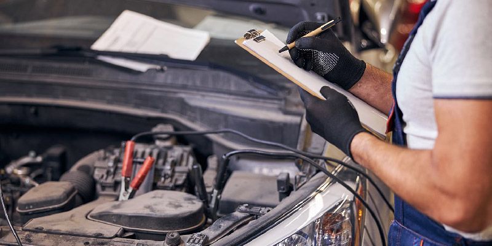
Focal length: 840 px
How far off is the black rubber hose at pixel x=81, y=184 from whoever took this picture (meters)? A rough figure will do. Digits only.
2.2
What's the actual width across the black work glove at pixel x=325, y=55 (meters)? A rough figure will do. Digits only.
0.1
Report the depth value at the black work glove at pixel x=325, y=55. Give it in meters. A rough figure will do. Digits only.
1.8
